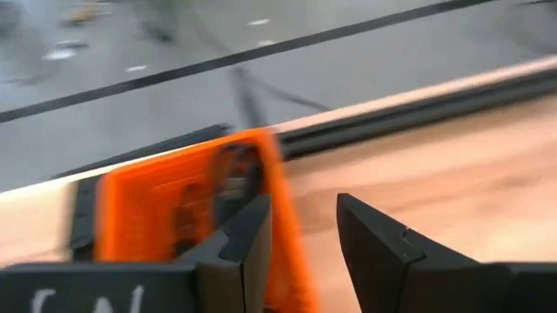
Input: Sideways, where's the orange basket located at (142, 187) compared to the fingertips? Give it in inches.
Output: left: 4.2
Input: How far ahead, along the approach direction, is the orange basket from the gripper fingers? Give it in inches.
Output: 3.2
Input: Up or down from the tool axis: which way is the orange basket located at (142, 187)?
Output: down
